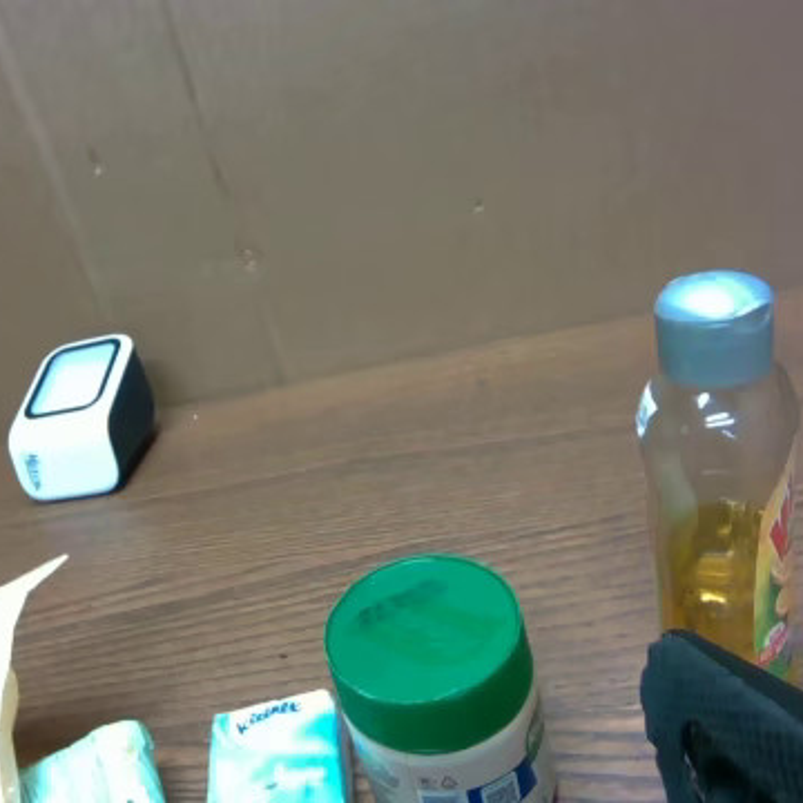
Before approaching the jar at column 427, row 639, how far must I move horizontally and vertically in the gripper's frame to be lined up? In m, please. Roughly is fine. Right: 0.04 m / down: 0.09 m.
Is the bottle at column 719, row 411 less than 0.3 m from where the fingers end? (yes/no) Yes.
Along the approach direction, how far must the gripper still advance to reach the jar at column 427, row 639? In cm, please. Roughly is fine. 11 cm.
